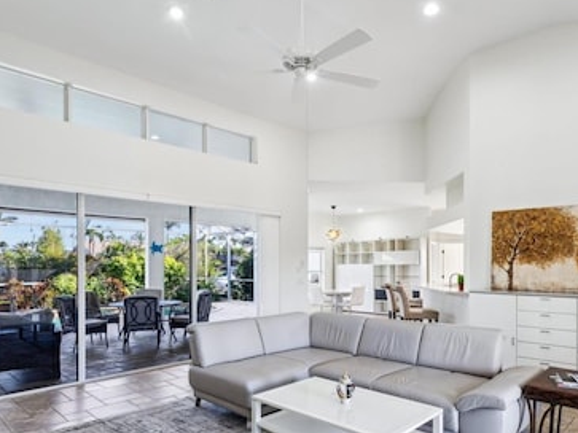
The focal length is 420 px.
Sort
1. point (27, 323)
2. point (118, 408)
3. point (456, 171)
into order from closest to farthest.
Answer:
point (118, 408), point (27, 323), point (456, 171)

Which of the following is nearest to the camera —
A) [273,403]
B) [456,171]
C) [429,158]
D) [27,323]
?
[273,403]

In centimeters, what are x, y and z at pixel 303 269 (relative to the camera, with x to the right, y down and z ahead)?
(29, 99, 757)

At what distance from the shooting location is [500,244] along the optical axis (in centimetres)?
491

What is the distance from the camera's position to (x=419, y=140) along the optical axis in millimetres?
7438

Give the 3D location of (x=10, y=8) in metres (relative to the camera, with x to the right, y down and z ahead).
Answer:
(-2.58, -1.92, 4.53)

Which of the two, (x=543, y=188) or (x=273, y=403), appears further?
(x=543, y=188)

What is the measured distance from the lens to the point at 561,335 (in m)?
4.13

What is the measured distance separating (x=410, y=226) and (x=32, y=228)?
357 inches

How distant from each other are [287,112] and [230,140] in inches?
40.4

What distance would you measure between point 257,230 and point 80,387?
11.2ft

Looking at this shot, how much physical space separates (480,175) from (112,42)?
4.54 m

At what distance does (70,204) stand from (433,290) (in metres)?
5.38

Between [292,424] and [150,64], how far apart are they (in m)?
4.59

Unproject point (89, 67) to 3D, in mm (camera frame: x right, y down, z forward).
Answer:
(-2297, -1708, 5489)

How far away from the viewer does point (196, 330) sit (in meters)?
4.13

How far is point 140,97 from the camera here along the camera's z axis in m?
5.88

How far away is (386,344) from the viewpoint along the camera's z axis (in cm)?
402

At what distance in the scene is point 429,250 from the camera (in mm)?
10424

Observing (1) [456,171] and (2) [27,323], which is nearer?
(2) [27,323]

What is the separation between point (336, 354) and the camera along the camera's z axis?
4276mm

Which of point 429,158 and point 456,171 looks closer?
point 456,171

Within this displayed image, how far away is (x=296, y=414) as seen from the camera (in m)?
2.94
